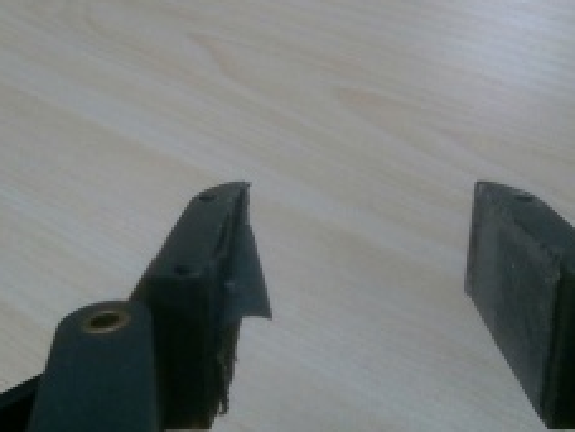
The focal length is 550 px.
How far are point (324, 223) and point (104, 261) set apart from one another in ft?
0.253

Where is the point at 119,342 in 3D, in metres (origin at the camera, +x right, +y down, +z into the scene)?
(-0.020, 0.015, 0.066)

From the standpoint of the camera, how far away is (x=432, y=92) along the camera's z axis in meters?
0.216

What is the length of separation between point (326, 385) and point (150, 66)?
0.159m

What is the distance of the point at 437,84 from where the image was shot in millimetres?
218

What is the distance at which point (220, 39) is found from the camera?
24.7 centimetres

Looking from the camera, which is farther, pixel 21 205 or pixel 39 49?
pixel 39 49

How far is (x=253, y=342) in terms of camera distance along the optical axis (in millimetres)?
171

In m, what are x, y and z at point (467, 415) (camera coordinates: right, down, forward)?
(0.050, 0.055, 0.151)

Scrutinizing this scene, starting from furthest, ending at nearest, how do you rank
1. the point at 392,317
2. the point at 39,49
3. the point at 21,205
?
the point at 39,49 → the point at 21,205 → the point at 392,317

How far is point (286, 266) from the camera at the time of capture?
0.182 metres

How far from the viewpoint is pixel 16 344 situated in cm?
18.0

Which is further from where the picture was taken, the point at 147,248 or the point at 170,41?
the point at 170,41

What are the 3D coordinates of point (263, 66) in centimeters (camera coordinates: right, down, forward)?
(-1.0, -6.5, 23.6)

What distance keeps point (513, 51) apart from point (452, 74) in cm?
2.9

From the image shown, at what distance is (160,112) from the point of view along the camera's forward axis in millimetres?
228

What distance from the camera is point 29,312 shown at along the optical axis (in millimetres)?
186

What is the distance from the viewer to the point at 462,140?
0.202 metres

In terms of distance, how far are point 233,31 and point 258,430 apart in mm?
173

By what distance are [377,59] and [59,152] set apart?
0.137m

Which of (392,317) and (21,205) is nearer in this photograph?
(392,317)

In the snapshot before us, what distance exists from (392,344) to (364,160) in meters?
0.070

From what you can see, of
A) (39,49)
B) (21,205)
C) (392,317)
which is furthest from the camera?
(39,49)
